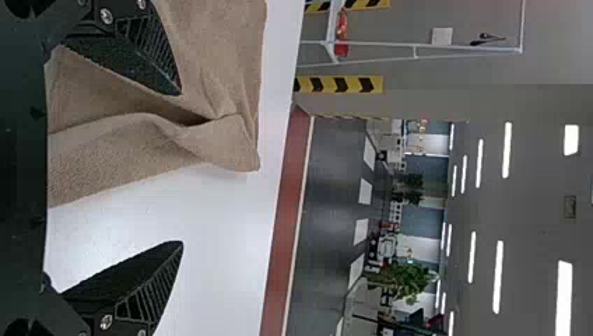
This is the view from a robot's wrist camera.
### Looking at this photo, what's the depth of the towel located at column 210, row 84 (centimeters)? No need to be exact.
I'd say 39 centimeters.

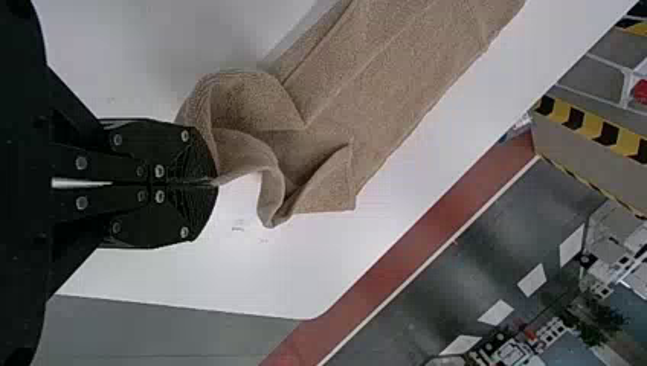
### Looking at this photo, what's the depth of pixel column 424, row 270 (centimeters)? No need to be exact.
I'd say 312 centimeters.

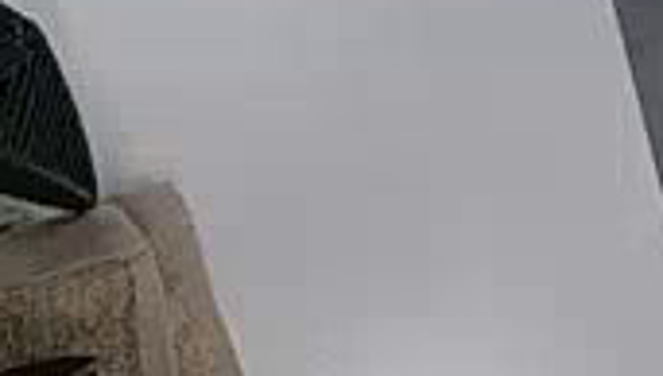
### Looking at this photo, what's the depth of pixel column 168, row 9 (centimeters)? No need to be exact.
I'd say 24 centimeters.

